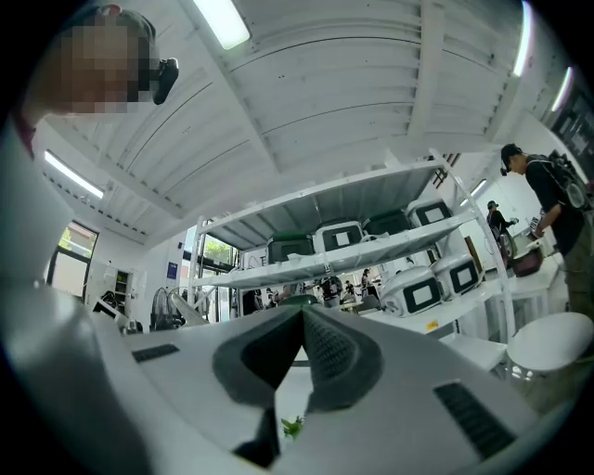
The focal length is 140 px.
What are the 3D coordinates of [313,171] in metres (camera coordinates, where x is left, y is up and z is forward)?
(-0.146, 0.826, 1.654)

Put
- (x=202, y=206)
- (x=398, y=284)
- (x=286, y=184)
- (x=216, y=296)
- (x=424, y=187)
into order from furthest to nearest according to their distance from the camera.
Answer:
(x=216, y=296) > (x=202, y=206) > (x=286, y=184) > (x=424, y=187) > (x=398, y=284)

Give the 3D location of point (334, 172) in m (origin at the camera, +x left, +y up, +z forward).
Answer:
(-0.401, 0.790, 1.589)

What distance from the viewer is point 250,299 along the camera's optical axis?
2.469 m

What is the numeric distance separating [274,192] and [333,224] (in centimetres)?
126.9

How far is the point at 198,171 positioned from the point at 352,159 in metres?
2.064

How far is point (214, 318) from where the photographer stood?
4242mm

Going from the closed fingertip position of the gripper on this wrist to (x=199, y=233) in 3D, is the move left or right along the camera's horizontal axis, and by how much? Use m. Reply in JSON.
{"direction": "left", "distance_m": 0.838}

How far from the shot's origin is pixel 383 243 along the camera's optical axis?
1.982 ft

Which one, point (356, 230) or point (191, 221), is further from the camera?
point (191, 221)

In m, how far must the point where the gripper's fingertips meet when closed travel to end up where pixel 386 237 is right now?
0.648

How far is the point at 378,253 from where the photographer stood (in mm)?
826

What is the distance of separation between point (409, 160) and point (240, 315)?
2.578 meters

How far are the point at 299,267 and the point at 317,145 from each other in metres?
1.607

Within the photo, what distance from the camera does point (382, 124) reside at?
133.4 cm

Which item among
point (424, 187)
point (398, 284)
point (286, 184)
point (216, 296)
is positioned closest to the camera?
point (398, 284)

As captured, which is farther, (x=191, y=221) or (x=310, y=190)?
(x=191, y=221)

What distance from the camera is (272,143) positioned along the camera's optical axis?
147.0 cm

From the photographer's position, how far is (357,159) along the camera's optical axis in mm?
1570

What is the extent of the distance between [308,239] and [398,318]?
28.16 inches

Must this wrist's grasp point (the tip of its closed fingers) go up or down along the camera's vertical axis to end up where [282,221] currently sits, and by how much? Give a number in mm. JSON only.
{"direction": "up", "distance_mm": 182}

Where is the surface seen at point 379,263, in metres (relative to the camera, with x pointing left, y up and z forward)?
(-0.671, -0.226, 1.113)

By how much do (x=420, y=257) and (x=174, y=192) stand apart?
16.852 feet

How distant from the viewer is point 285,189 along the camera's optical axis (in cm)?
181.7

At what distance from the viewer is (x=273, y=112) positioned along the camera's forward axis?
3.758ft

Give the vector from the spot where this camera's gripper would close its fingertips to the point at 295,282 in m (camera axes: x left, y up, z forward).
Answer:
(0.049, -0.372, 1.160)

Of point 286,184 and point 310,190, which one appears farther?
point 286,184
